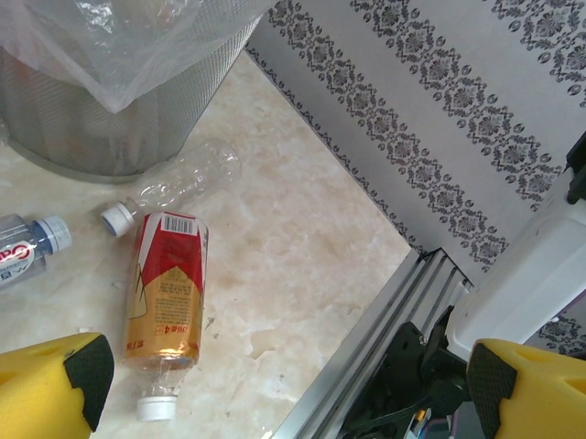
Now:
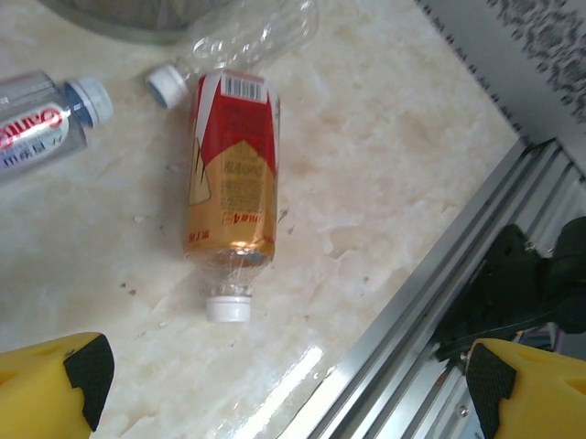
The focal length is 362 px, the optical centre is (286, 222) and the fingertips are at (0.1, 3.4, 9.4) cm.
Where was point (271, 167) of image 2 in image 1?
[198, 286]
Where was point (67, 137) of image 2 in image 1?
[31, 265]
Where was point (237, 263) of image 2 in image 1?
[166, 367]
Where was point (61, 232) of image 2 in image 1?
[11, 344]
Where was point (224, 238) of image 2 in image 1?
[156, 346]
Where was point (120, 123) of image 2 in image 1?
[75, 249]
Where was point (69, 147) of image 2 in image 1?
[30, 272]
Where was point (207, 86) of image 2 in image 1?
[150, 223]
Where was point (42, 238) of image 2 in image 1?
out of view
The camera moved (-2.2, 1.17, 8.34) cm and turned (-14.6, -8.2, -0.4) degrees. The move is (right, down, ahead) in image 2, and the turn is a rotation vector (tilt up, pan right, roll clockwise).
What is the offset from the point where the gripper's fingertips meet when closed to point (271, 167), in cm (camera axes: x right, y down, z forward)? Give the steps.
In image 1: (198, 286)
Lens distortion: small
With the camera's turn undone = (198, 286) rotated by (14.6, 8.2, 0.4) degrees = (252, 192)
Disparity in y = 192 - 167 = 25 px
Pixels from centre = 192 - 222 = -30 px
Depth = (focal length * move down - pixels from centre * move ahead) / disparity = (362 * 1.17 - (-30) * 8.34) / 25 = (423.54 - (-250.2)) / 25 = 673.74 / 25 = 26.9 cm
Right of the camera = (x - centre x) * depth / focal length = (271 - 286) * 26.9 / 362 = -1.1 cm
Down from the camera = (y - centre y) * depth / focal length = (167 - 222) * 26.9 / 362 = -4.1 cm
Offset = (right, down, depth) - fingertips = (-1.1, -4.1, 26.9) - (0.1, 3.4, 9.4) = (-1.2, -7.5, 17.5) cm
Between the fingers? no
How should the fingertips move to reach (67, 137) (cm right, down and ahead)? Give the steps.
In image 1: (31, 265)
Lens distortion: small, but there's too little parallax to triangulate reliably
Depth ≈ 22.8 cm
Right of the camera ≈ -14.0 cm
Down from the camera ≈ -5.4 cm
Offset = (right, down, depth) - fingertips = (-14.0, -5.4, 22.8) - (0.1, 3.4, 9.4) = (-14.1, -8.8, 13.4) cm
Between the fingers? no
